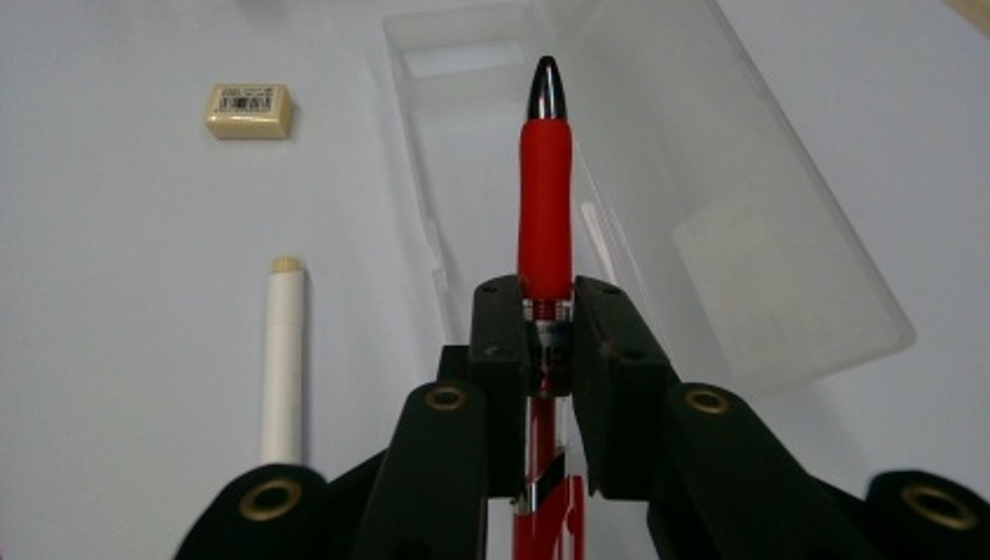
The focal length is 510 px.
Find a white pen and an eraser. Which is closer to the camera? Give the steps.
White pen: at (286, 281), depth ≈ 19.2 cm
Eraser: at (248, 108), depth ≈ 22.4 cm
Comparison: 19.2 < 22.4
Closer: white pen
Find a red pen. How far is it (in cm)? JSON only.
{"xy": [547, 530], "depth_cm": 8.0}
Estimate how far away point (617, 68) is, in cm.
20.2
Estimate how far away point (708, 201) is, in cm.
16.8
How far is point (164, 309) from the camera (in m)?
0.20
